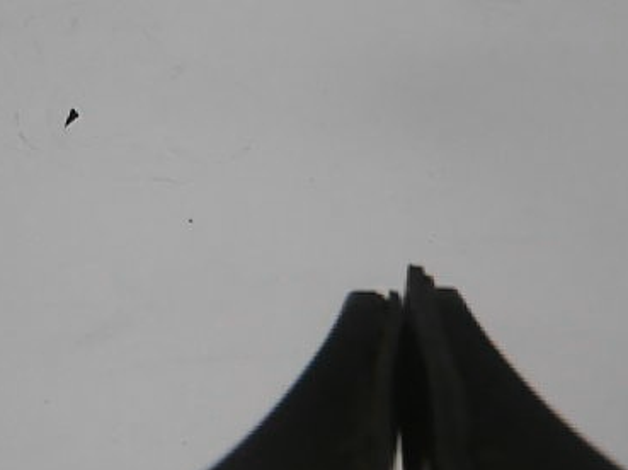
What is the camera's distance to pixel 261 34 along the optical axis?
0.439 m

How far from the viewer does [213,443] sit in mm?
346

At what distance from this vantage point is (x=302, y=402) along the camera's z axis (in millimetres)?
92

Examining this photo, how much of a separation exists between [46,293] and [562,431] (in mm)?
324

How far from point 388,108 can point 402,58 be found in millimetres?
33

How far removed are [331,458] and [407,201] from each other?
31.8 cm

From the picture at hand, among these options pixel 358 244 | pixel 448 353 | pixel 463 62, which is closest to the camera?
pixel 448 353

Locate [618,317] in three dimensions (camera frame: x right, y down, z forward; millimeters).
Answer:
(134, 37, 364)

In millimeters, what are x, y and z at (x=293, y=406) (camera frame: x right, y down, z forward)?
(-2, 18, 91)

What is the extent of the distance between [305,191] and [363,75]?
0.074m

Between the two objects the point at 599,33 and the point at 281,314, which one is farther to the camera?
the point at 599,33

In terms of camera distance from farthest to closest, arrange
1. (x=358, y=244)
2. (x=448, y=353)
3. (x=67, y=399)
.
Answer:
(x=358, y=244) → (x=67, y=399) → (x=448, y=353)

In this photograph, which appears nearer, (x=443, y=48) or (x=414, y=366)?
(x=414, y=366)

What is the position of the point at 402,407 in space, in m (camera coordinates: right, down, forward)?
(0.013, 0.024, 0.120)

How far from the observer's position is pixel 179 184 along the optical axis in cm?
39.9

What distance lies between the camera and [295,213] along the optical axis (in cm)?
39.1

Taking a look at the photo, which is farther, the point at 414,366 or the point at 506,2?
the point at 506,2

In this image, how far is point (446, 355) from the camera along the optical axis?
4.01 inches

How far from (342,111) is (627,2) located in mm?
176

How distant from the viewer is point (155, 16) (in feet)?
1.459

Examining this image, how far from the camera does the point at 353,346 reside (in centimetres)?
10.7

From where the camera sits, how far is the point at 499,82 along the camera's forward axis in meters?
0.422

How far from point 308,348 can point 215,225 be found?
7.3 cm
